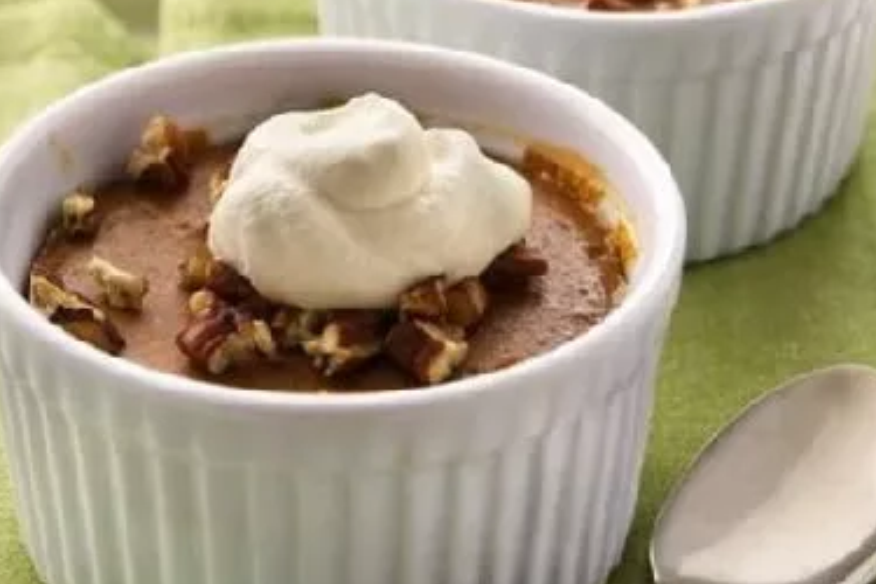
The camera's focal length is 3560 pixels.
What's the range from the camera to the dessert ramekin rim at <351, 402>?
About 43.2 centimetres from the camera.
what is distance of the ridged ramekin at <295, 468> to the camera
43.6 centimetres or so.
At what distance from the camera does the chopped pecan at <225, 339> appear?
Looks like 45.2 centimetres.
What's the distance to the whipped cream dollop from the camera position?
About 45.7 centimetres from the camera.
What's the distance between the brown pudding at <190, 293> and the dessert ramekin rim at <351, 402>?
The distance is about 4.5 centimetres.
